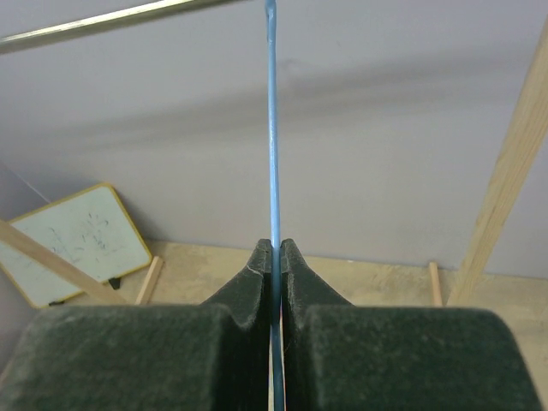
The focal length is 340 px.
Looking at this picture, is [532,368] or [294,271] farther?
[532,368]

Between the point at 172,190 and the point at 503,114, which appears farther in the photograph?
the point at 172,190

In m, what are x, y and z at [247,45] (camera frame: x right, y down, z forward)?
(-0.038, -0.196, 0.399)

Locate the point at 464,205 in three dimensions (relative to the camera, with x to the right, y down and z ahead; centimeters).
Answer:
(27.5, -0.6, 49.7)

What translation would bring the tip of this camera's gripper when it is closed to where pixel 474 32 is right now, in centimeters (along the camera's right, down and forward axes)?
(19.2, -19.0, 17.4)

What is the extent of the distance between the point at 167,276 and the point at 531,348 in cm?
70.1

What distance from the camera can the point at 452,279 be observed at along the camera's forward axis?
60.7cm

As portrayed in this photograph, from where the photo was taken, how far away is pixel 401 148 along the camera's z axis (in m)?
0.45

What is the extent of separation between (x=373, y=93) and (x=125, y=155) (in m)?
0.46

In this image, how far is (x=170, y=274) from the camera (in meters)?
0.78

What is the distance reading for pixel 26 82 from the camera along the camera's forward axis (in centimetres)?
54.7

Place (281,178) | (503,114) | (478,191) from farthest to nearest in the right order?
(281,178), (478,191), (503,114)

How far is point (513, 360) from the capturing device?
0.103 feet

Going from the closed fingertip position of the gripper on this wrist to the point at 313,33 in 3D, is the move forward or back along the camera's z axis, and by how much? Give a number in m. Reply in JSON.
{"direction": "forward", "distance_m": 0.218}

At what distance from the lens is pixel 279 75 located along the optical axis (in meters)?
0.42

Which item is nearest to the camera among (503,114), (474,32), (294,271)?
(294,271)

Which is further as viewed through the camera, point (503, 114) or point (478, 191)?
point (478, 191)

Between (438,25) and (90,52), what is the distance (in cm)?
44.9

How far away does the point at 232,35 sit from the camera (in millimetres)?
395

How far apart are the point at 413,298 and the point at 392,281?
0.157 ft

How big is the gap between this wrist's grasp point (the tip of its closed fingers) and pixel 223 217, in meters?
0.56

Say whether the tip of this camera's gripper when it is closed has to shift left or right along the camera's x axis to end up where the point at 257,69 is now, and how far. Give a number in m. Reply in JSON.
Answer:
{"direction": "left", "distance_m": 0.027}

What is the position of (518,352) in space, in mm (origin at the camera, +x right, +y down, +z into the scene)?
(23, 14, 32)

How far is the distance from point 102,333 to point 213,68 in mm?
453

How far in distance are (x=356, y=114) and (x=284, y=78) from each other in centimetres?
10.2

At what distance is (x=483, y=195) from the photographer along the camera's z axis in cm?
47.4

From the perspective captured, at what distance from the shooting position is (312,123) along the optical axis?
1.508ft
